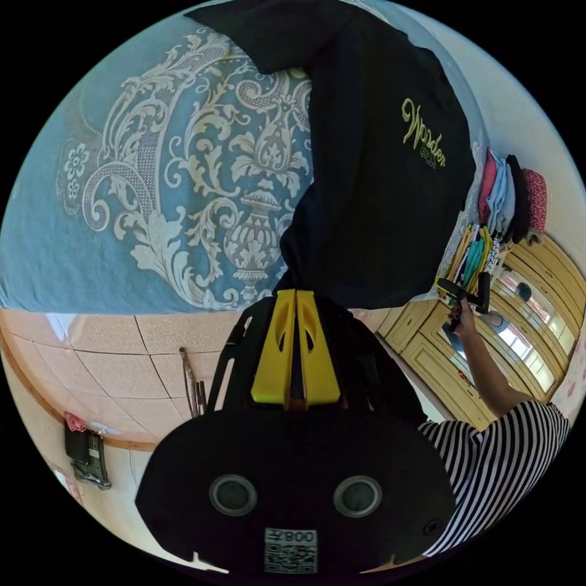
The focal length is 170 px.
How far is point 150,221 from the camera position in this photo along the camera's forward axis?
0.12 m

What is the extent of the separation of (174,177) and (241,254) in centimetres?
10.2

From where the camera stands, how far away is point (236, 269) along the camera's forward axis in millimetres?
183

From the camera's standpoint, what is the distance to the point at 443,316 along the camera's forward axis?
1320mm

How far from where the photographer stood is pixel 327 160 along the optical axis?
0.441 ft

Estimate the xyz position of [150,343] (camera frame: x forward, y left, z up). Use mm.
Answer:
(691, 744, -257)

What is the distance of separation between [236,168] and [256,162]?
20 millimetres

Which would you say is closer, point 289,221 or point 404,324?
point 289,221

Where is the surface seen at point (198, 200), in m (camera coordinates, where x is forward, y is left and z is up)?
(0.129, 0.085, 0.082)

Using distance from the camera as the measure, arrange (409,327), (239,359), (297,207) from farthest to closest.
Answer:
(409,327) → (297,207) → (239,359)

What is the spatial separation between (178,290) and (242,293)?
0.07 m

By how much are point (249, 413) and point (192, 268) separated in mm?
156

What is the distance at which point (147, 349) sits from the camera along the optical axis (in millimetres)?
698

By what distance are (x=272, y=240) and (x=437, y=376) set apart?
6.795 ft

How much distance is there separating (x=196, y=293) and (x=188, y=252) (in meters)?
0.05

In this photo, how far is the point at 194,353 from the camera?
858mm

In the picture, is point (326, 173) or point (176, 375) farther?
point (176, 375)

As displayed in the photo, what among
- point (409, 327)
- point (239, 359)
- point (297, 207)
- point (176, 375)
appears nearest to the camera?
point (239, 359)

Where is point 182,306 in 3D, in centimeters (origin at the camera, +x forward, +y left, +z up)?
(17.8, 13.0, -1.5)

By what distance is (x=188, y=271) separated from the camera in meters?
0.16

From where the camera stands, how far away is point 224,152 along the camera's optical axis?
4.52 inches

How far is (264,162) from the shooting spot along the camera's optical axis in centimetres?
13.5

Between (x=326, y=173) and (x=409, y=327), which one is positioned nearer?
(x=326, y=173)
